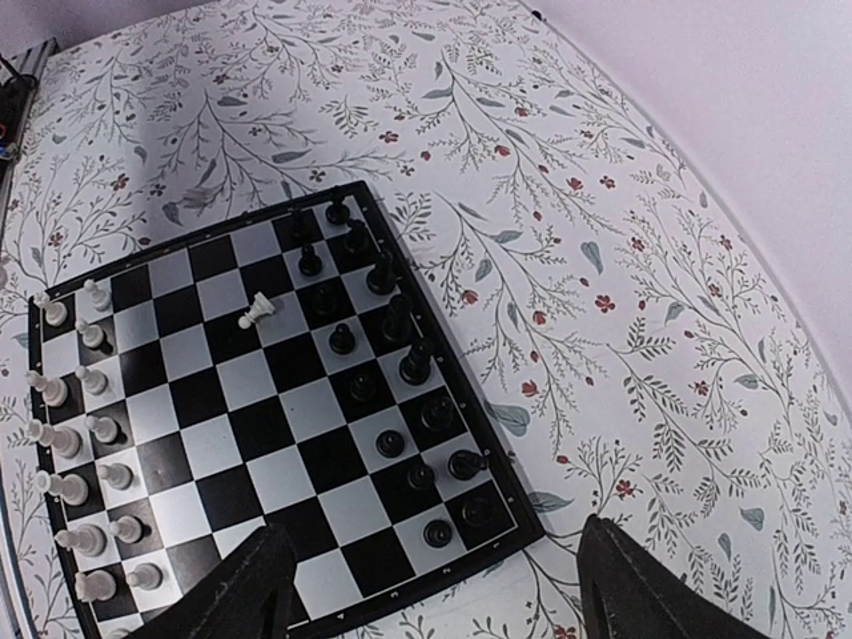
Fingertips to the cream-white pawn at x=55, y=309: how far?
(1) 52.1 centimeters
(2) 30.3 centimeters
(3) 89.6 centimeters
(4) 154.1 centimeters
(2)
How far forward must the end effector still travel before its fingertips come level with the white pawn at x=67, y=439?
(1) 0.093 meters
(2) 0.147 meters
(1)
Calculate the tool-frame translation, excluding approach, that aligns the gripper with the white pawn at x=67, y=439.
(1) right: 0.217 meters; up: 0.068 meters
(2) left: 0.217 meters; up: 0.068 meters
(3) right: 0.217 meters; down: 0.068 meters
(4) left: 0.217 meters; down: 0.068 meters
(4)
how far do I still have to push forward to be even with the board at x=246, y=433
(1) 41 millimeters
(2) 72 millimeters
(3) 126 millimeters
(3)
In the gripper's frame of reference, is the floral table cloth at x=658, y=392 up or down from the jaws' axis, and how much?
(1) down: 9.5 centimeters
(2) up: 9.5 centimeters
(1)
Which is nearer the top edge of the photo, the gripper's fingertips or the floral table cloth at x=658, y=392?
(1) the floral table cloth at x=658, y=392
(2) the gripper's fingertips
(1)
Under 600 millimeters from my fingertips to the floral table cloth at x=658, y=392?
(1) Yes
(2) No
(1)
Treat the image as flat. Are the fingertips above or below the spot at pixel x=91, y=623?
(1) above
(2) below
(1)
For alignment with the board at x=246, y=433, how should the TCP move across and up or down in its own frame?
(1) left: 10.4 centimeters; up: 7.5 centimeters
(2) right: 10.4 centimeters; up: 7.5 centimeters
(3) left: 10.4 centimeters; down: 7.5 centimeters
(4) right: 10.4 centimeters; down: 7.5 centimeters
(3)
